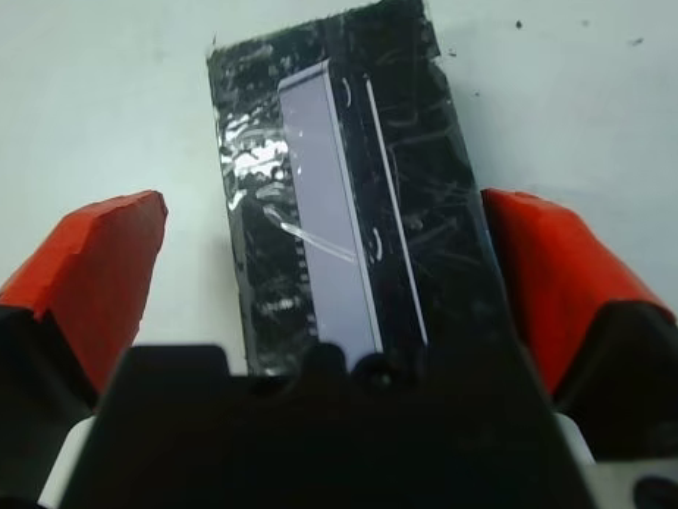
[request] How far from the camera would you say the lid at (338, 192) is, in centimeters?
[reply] 9.9 cm
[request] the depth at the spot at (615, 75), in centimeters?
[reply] 11.9 cm
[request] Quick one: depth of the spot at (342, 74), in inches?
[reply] 4.1 in
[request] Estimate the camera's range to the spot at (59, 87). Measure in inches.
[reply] 5.9 in
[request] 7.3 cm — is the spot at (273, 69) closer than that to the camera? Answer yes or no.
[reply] no
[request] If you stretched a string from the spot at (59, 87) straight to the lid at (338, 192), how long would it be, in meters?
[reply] 0.120 m
